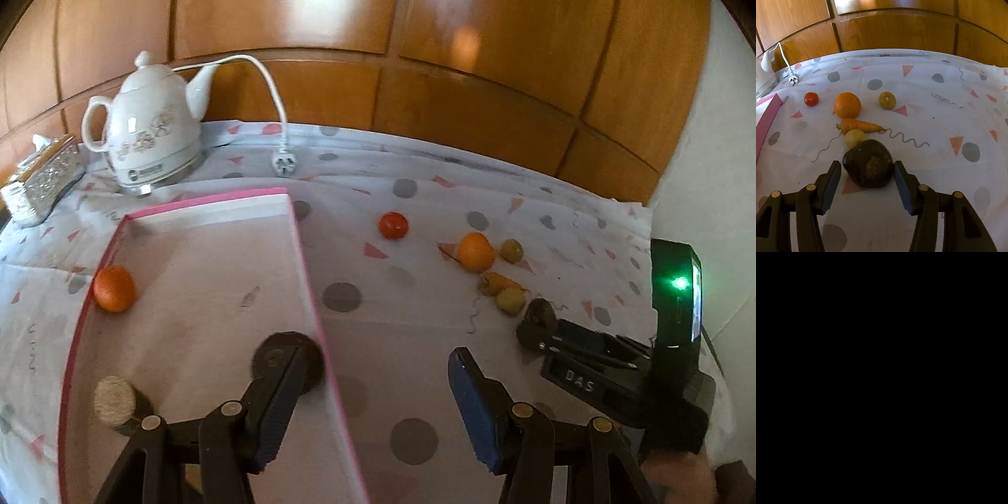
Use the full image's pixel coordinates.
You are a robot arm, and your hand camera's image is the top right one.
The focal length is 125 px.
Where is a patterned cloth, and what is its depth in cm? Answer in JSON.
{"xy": [950, 113], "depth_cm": 16.3}
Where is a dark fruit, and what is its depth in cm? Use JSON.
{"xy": [869, 168], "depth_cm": 10.4}
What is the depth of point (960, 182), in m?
0.099
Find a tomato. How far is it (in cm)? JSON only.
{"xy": [811, 99], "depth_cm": 20.7}
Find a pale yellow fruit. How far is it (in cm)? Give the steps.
Location: (854, 138)
Opposite edges: (844, 143), (863, 131)
Size in the image = sqrt((863 - 844)**2 + (143 - 131)**2) = 22 px
True size ~ 2.5 cm
Distance from the camera = focal length * true size / size in the image = 125 * 2.5 / 22 = 14.2 cm
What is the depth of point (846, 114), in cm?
17.0
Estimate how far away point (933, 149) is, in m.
0.133
